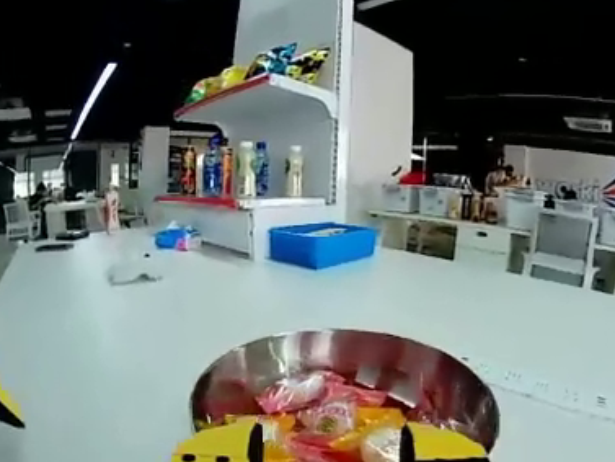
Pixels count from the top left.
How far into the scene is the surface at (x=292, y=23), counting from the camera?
About 125.3 centimetres
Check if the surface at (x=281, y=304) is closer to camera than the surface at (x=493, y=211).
Yes
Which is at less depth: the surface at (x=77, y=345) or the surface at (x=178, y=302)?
The surface at (x=77, y=345)
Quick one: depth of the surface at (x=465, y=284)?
About 75.1 centimetres
